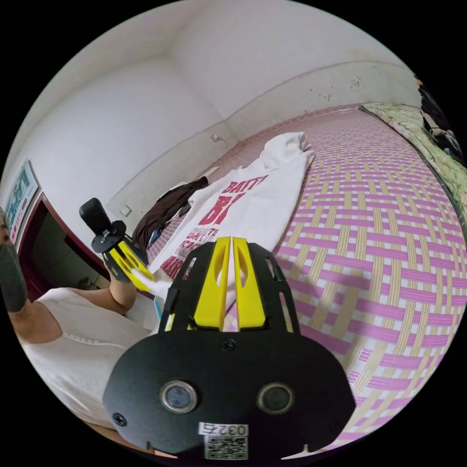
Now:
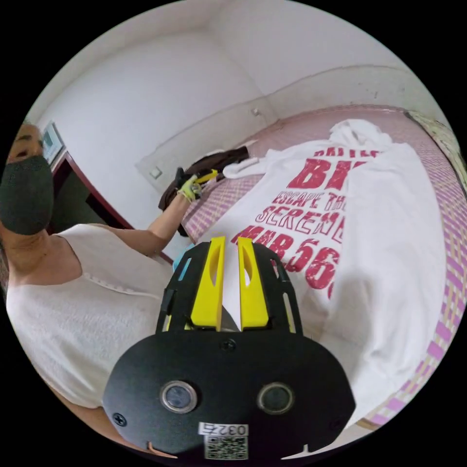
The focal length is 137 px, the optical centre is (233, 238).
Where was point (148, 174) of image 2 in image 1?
[118, 213]
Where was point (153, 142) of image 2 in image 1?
[122, 180]
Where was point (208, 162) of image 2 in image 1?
[171, 197]
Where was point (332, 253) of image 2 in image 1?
hidden
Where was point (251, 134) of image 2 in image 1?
[214, 161]
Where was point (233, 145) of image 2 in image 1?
[196, 175]
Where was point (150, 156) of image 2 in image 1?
[120, 194]
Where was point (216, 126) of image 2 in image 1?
[179, 158]
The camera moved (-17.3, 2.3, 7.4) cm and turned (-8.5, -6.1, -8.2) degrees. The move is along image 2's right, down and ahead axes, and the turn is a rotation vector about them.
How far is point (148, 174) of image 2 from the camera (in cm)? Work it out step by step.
In image 1: (118, 213)
Lens distortion: too large to triangulate
Estimated depth ≈ 121.8 cm
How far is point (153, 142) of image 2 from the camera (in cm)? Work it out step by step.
In image 1: (122, 180)
Lens distortion: too large to triangulate
Estimated depth ≈ 111.7 cm
